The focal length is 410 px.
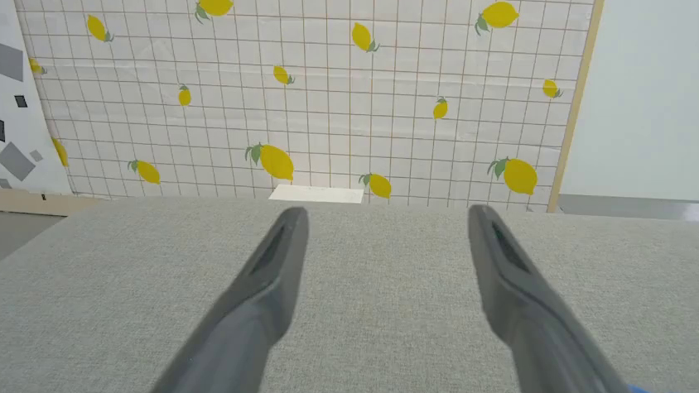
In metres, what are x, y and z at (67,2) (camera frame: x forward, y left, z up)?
(0.907, 0.633, 0.435)

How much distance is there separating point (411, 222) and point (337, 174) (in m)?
0.596

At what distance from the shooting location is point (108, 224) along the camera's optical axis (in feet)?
1.524

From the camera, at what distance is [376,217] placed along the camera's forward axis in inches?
17.94

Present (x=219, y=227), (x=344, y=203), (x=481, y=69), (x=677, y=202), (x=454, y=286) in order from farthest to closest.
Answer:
(x=677, y=202)
(x=481, y=69)
(x=344, y=203)
(x=219, y=227)
(x=454, y=286)

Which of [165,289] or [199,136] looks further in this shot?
[199,136]

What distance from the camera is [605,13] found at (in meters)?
0.942

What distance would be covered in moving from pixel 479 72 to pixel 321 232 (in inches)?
24.67

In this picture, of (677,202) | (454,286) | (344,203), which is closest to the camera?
(454,286)

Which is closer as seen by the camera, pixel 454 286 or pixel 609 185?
pixel 454 286

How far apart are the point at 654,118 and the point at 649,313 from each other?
0.983 meters

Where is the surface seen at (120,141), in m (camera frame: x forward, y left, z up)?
(1.058, 0.590, 0.144)

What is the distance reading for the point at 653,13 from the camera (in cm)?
92.8

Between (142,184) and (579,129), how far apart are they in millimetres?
1192

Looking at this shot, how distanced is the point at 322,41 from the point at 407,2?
19.9 cm

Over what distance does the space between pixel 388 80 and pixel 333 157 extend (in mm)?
230

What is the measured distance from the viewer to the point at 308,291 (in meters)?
0.335

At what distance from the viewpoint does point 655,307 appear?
1.020 feet

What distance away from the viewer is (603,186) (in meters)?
1.139

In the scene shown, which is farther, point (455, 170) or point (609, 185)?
point (609, 185)

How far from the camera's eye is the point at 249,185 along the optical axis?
107.0 centimetres

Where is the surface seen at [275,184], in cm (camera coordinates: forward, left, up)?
(105.9, 19.5, 3.4)

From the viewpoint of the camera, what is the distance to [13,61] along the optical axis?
3.231ft
